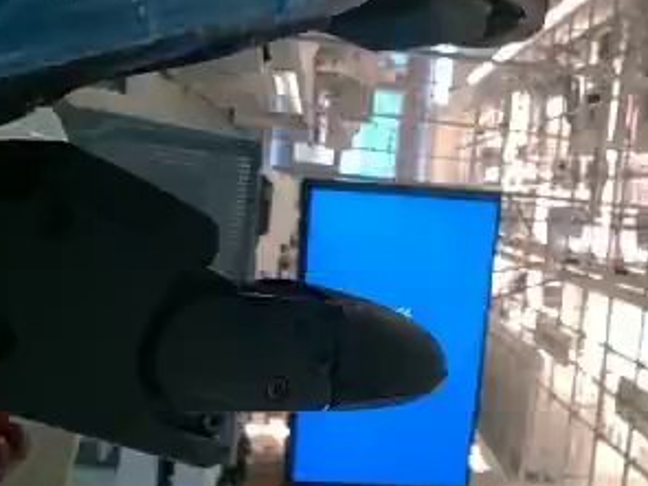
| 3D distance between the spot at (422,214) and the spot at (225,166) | 0.43 meters. |
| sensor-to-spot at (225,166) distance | 1.26 meters. |
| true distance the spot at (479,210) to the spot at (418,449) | 0.46 meters. |
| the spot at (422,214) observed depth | 1.53 meters. |
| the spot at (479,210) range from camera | 1.54 meters. |
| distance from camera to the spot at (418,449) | 1.59 meters. |
